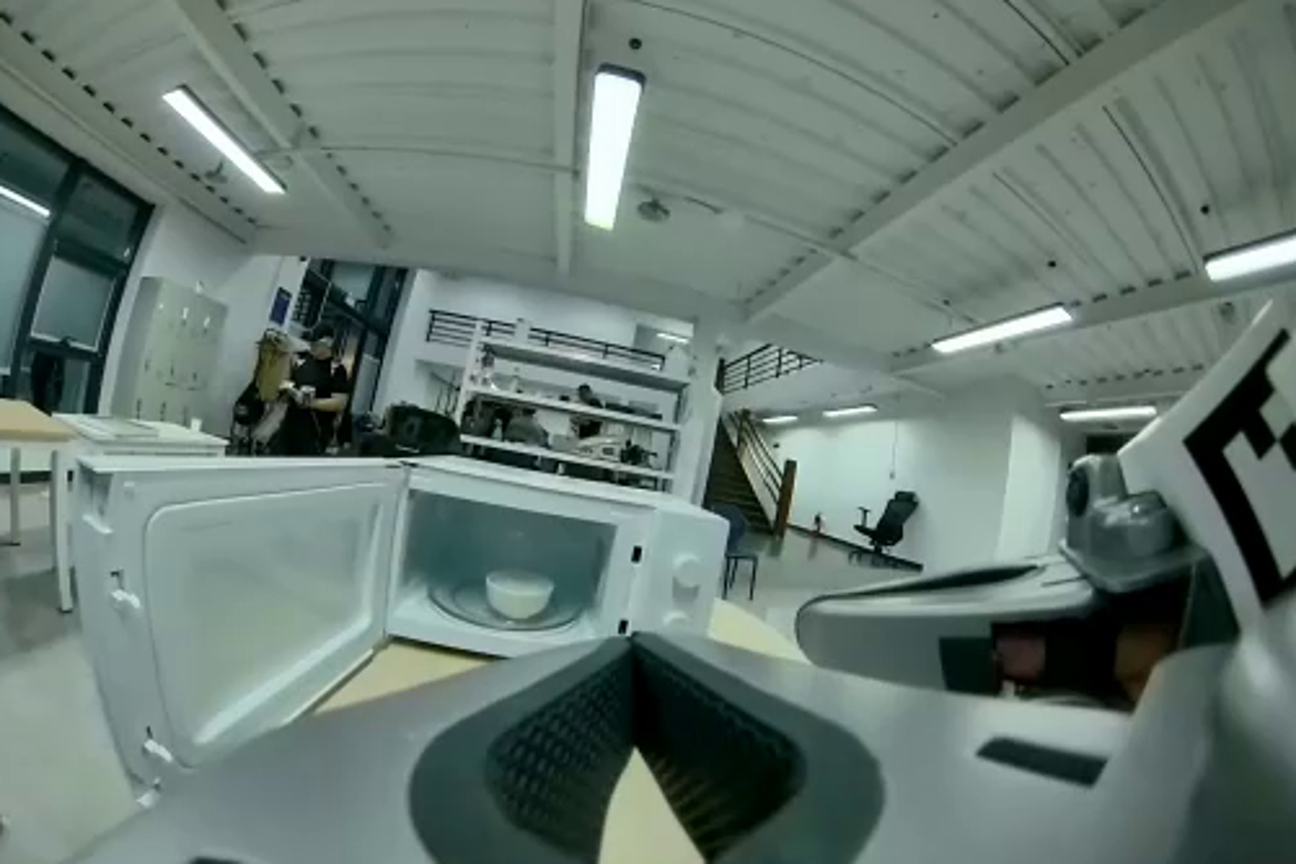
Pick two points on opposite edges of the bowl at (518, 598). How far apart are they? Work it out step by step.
Real size ≈ 8.9 cm
Edge pixels: (488, 593), (550, 600)
Size in pixels = √((550 - 488)² + (600 - 593)²) = 62 px
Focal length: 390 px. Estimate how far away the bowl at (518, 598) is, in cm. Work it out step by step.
Depth = focal length · real size / size in pixels = 390 · 8.9 / 62 = 56.0 cm
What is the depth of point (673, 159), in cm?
207.7
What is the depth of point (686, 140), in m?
1.91
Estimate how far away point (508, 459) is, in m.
3.59
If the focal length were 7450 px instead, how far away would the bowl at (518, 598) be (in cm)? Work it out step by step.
Depth = focal length · real size / size in pixels = 7450 · 8.9 / 62 = 1069.4 cm
